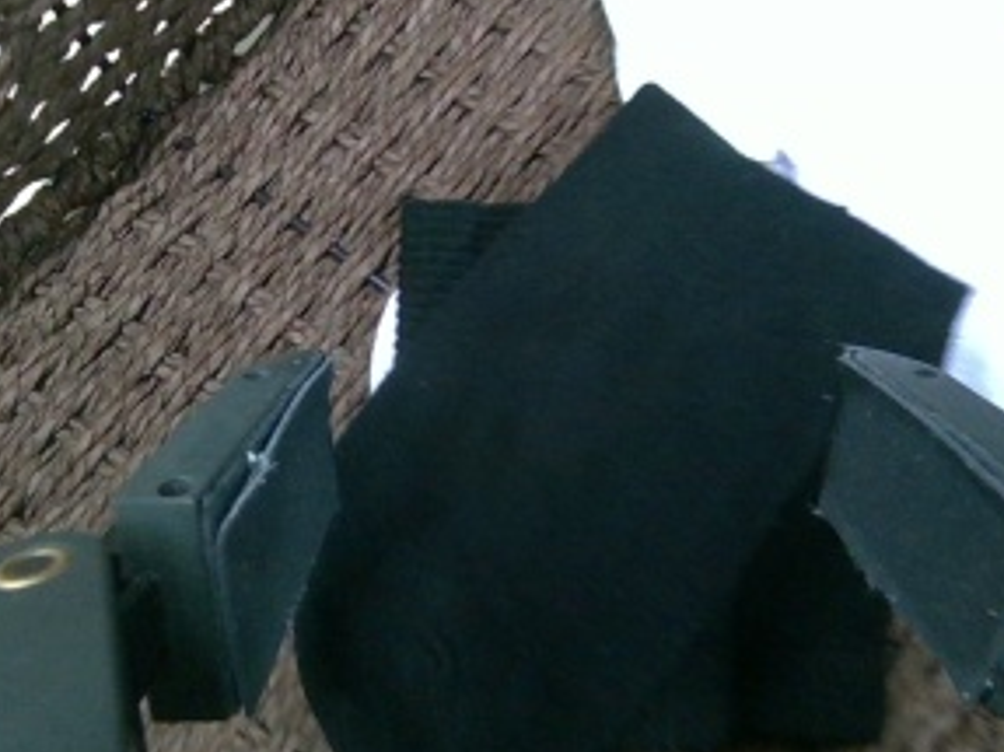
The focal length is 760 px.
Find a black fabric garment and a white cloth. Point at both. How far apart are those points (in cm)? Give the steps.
Black fabric garment: at (582, 449), depth ≈ 16.2 cm
White cloth: at (907, 75), depth ≈ 18.9 cm
Gap across the image ≈ 12.4 cm
Depth gap = 18.9 - 16.2 = 2.7 cm
Total distance = √(gap across the image² + depth gap²) = √(12.4² + 2.7²) = 12.7 cm
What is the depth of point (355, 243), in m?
0.191
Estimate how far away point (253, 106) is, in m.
0.196
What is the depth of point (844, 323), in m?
0.164
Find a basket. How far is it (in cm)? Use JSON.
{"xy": [155, 110], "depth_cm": 19.1}
